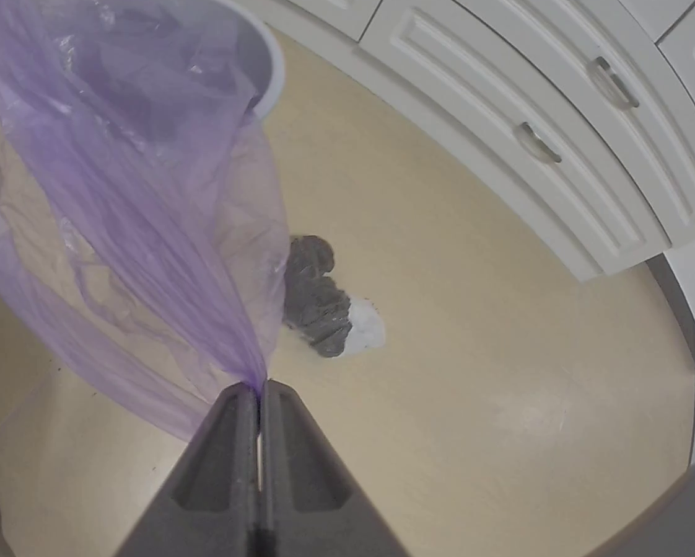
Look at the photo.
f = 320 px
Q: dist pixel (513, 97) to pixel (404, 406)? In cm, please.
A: It's about 54.9 centimeters.
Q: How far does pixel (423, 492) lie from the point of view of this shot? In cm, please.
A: 44.5 centimeters, roughly.
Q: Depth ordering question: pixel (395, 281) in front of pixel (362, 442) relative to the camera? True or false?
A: False
